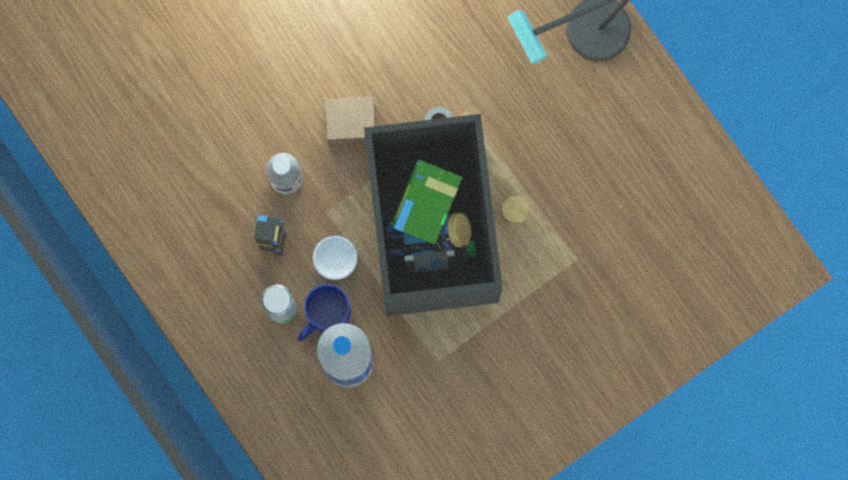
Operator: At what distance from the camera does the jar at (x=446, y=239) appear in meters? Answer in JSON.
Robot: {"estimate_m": 4.08}
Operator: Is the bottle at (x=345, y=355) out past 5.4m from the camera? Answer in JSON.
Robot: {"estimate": false}
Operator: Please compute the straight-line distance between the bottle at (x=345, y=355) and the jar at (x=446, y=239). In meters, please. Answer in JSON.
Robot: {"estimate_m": 0.30}
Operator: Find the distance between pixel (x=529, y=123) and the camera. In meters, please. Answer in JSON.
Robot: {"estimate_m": 4.27}
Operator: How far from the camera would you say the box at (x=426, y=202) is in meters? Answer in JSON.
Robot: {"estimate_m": 4.02}
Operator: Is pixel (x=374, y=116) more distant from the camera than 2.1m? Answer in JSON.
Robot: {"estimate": true}
